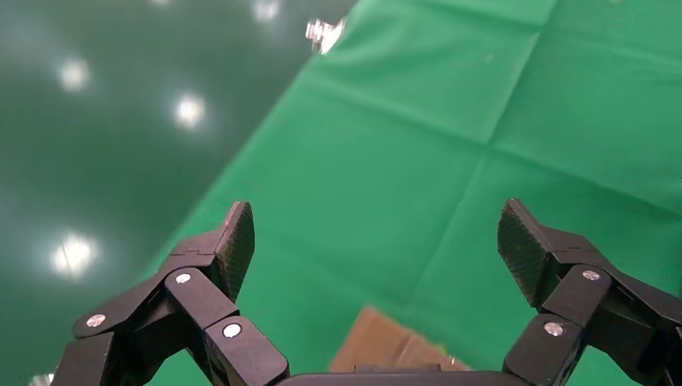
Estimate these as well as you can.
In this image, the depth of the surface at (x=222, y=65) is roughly 24.6 inches.
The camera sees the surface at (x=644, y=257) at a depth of 17.3 inches.
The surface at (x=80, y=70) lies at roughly 25.2 inches from the camera.
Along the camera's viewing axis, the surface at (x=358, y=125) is 21.9 inches out.
